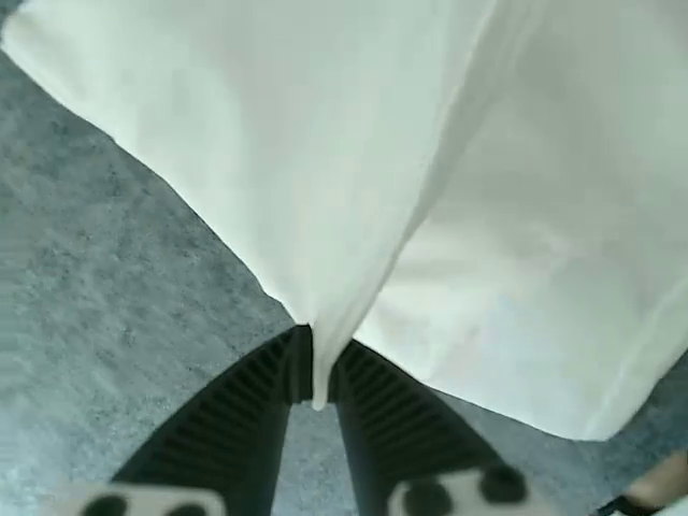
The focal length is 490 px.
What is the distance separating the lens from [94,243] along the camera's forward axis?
0.610ft

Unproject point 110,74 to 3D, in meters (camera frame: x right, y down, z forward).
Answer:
(-0.072, -0.057, 0.158)

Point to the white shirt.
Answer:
(355, 161)

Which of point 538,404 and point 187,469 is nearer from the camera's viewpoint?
point 187,469

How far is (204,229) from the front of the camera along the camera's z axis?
18.1cm

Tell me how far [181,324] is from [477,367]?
0.403 ft

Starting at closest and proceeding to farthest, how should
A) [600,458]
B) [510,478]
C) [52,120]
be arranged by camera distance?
1. [510,478]
2. [52,120]
3. [600,458]

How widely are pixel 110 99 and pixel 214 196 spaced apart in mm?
45

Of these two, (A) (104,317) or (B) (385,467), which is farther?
(A) (104,317)

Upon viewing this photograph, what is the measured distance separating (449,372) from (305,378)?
9.5cm

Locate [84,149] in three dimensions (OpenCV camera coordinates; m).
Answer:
(-0.087, -0.036, 0.170)

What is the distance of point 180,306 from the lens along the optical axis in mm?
198

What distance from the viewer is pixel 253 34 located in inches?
6.17

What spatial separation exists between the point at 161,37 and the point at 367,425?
0.133 m

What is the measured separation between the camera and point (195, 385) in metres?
0.217

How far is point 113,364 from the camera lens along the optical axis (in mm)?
213

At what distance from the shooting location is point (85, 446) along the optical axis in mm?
237

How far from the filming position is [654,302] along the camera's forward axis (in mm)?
183
